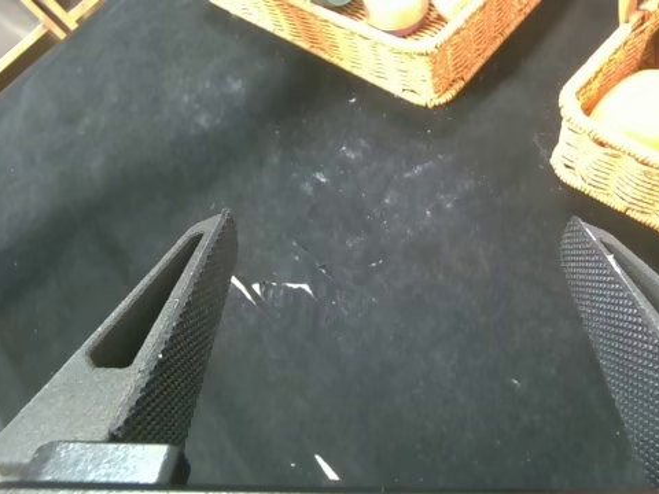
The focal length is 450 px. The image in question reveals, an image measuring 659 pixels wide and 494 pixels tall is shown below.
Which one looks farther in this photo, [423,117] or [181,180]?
[181,180]

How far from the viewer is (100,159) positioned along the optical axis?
0.52 m

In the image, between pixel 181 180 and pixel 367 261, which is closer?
pixel 367 261

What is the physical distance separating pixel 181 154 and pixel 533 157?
346mm

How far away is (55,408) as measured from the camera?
0.244 feet

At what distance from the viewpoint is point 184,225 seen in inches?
17.15

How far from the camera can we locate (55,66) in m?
0.65

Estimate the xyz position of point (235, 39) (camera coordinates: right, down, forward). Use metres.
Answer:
(-0.111, -0.248, 0.543)

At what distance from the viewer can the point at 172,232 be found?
43.8cm

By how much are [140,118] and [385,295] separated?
376mm

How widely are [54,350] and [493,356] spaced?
1.256 ft

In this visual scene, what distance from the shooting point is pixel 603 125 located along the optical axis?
0.857 ft

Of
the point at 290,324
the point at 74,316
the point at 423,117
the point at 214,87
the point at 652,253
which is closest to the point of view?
the point at 652,253

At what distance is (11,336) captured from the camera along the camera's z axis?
0.45m

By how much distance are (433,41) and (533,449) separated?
0.970ft

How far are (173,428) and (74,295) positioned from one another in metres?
0.41

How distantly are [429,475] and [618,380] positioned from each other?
0.21 metres

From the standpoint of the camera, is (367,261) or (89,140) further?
(89,140)

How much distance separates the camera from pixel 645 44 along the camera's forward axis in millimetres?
305

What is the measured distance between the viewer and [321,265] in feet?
1.20

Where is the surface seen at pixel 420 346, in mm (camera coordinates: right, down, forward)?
(64, 70, 307)

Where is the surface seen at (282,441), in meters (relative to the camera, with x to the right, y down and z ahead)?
(-0.032, 0.136, 0.312)

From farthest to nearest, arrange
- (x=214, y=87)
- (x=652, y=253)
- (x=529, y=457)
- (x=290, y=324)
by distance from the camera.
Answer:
1. (x=214, y=87)
2. (x=290, y=324)
3. (x=652, y=253)
4. (x=529, y=457)
